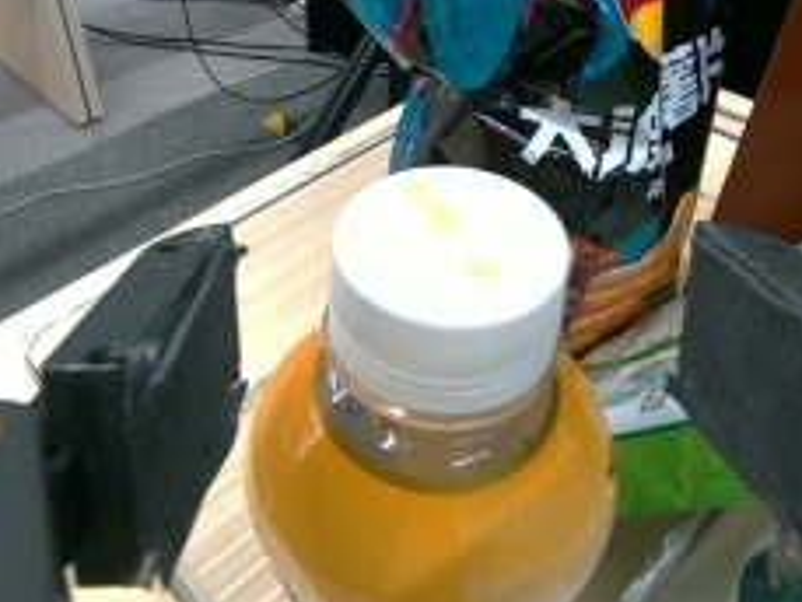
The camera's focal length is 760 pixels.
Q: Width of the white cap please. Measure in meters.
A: 0.023 m
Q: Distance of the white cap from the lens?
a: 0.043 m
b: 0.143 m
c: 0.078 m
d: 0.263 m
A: c
